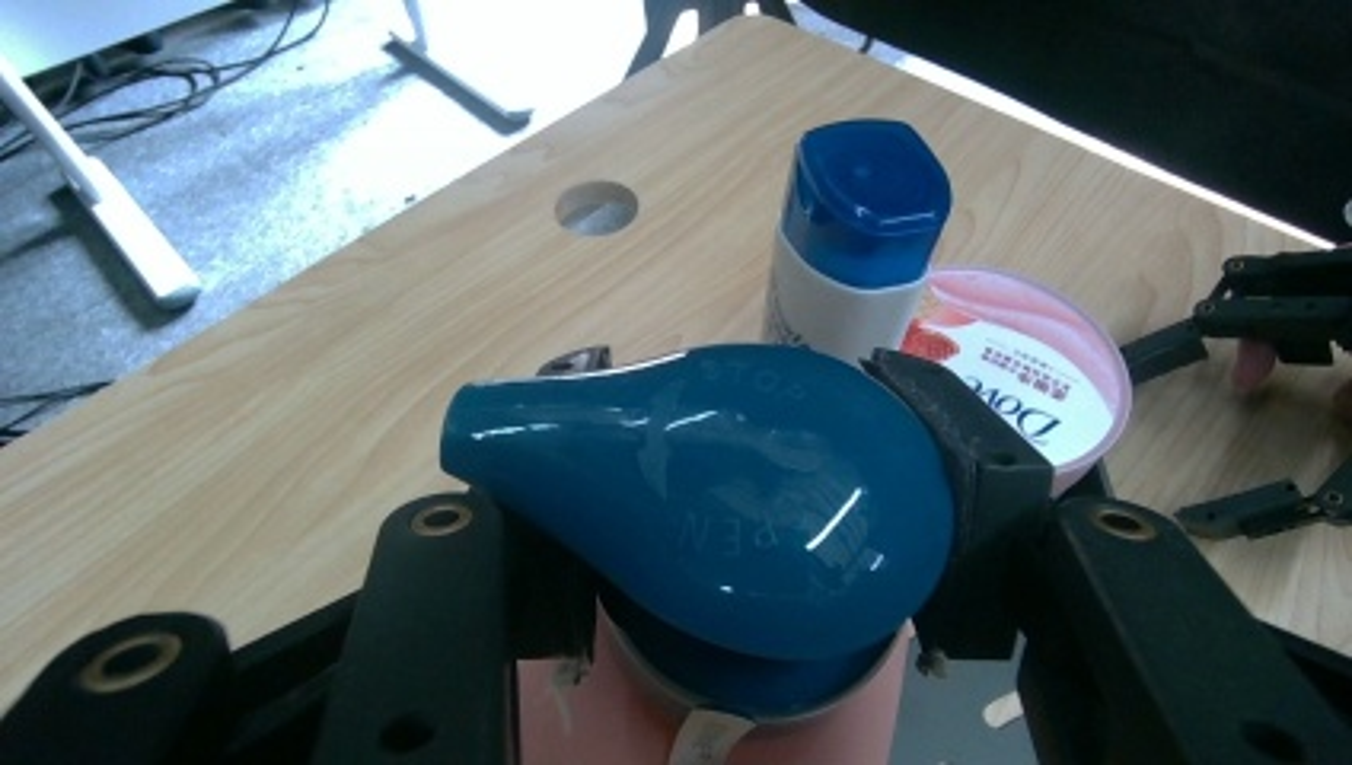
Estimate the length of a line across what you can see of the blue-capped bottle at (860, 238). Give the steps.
Actual span: about 3.9 cm
Opposite edges: (782, 219), (928, 255)
Span in the image = sqrt((928 - 782)^2 + (255 - 219)^2) = 150 px
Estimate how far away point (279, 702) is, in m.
0.06
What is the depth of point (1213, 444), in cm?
31.3
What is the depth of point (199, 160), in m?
1.43
